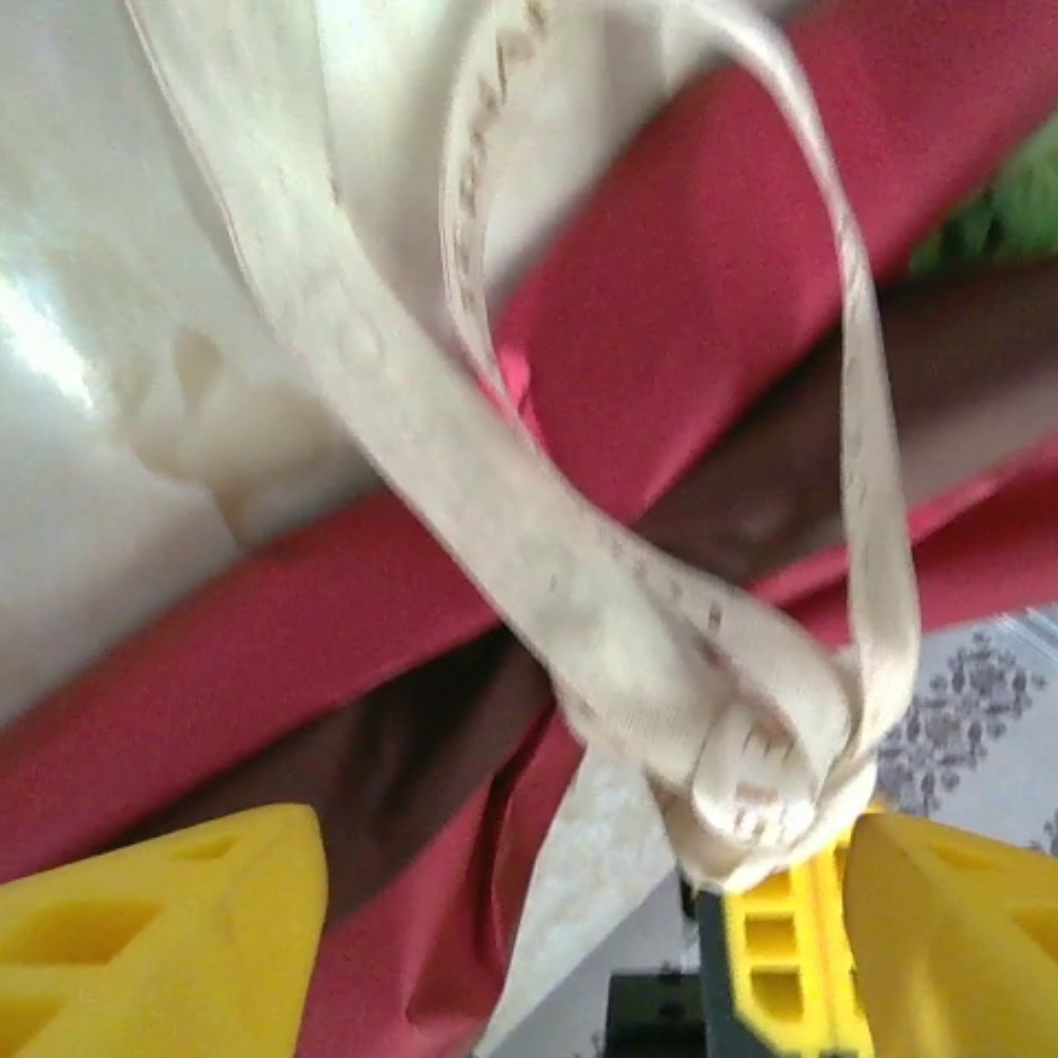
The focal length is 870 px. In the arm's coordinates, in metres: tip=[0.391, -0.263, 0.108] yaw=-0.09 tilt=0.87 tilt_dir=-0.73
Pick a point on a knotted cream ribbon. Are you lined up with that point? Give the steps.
Knotted cream ribbon: at (613, 616)
Spot straight below the gripper: (183, 418)
Error right in the picture ~ 0.034 m
Error up in the picture ~ -0.026 m
Picture right, in the arm's axes = (cos(yaw), sin(yaw)) = (cos(-0.09), sin(-0.09)) = (0.996, -0.090)
Picture up, in the arm's axes = (-sin(yaw), cos(yaw)) = (0.090, 0.996)
Move = error right * picture right + error up * picture up = 0.034 * (0.996, -0.090) + (-0.026) * (0.090, 0.996) = (0.032, -0.029) m
New position = tip + move = (0.391, -0.263) + (0.032, -0.029) = (0.423, -0.292) m
Length of the move = sqrt(0.032**2 + (-0.029)**2) = 0.043 m
Lined up (within 0.02 m)? 0.043 >= 0.02, so no
